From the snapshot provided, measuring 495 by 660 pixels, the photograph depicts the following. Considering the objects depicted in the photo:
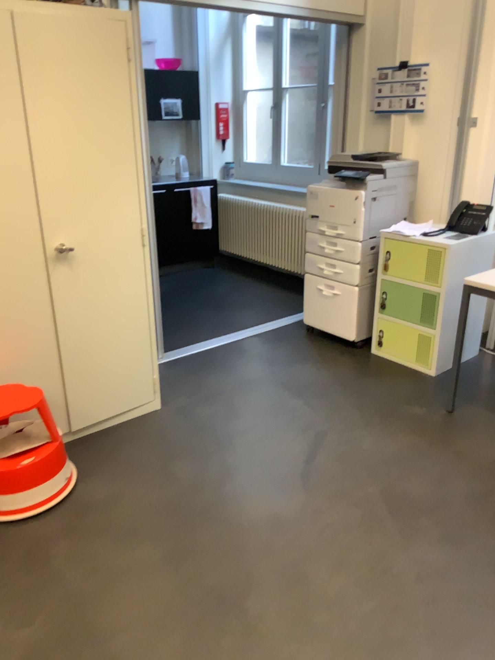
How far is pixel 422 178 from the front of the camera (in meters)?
3.60

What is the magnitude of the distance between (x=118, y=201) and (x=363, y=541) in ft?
5.80

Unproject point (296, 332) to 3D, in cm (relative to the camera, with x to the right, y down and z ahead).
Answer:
(37, 7, 398)

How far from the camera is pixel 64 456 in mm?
2469

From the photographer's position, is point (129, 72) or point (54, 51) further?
point (129, 72)

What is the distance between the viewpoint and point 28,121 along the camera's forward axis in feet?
7.00

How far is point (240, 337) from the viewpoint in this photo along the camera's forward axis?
3.88m

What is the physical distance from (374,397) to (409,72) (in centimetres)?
212

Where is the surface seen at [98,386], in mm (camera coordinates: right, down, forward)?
(-732, 315, 2684)

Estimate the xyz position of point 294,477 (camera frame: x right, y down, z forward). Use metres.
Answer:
(0.21, 0.67, 2.38)

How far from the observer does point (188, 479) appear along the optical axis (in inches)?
93.2

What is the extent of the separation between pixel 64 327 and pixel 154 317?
1.68 ft

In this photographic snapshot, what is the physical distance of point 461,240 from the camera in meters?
3.00

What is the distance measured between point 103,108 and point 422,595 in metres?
2.23

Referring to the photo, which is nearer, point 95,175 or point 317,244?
point 95,175

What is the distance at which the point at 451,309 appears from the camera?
3.13 m

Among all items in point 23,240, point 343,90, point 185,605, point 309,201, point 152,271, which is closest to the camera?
point 185,605

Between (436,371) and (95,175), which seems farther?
(436,371)

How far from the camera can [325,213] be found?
3.64 m

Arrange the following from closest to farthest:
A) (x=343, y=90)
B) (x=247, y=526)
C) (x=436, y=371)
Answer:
1. (x=247, y=526)
2. (x=436, y=371)
3. (x=343, y=90)

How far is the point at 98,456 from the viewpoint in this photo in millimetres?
2539

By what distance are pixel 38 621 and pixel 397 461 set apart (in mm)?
1578

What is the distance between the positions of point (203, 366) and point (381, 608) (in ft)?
6.42
